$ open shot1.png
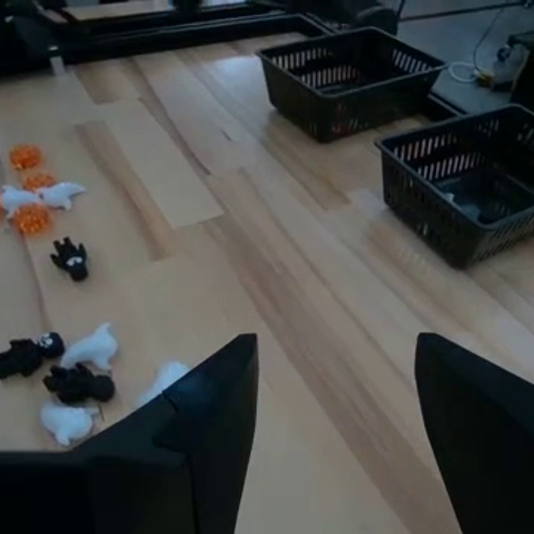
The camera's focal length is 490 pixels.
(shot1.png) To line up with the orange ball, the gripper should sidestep left.
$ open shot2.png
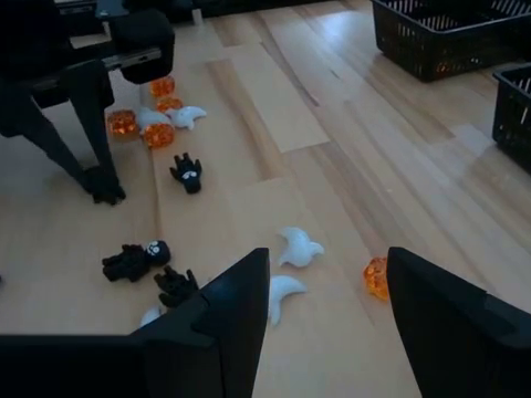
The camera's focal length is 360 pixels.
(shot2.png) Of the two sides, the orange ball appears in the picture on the right.
